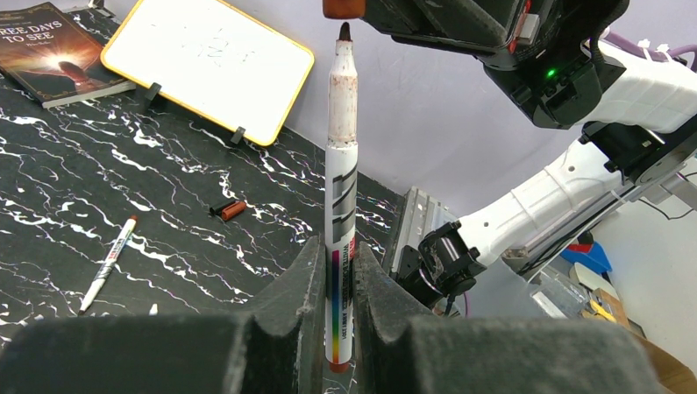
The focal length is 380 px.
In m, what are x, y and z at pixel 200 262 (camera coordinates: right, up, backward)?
(-0.185, -0.082, -0.469)

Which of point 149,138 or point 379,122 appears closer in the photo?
point 149,138

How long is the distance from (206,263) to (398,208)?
40.7 centimetres

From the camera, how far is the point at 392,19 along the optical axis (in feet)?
0.48

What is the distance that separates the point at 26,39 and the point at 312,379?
0.74 metres

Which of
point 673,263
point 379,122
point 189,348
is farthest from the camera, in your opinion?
point 673,263

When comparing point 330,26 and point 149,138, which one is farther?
point 330,26

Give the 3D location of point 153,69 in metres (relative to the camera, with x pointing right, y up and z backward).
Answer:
(-0.315, 0.206, -0.608)

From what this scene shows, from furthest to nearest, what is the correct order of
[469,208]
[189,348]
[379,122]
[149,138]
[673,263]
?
[673,263]
[469,208]
[379,122]
[149,138]
[189,348]

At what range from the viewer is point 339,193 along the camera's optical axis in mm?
119

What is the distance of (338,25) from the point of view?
2.231 feet

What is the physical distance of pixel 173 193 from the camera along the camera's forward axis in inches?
20.44

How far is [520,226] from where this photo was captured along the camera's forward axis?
18.89 inches

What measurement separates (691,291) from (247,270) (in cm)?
235.3

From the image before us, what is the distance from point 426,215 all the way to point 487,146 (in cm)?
18.2

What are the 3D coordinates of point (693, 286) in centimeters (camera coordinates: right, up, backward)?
(173.6, -45.2, -189.2)

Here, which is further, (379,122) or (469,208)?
(469,208)

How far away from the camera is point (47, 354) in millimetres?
32

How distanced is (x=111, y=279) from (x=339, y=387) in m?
0.28

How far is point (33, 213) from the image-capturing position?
0.41 m

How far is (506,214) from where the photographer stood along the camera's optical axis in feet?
1.60

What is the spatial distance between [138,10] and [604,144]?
0.71 metres

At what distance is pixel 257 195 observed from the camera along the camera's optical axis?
23.38 inches
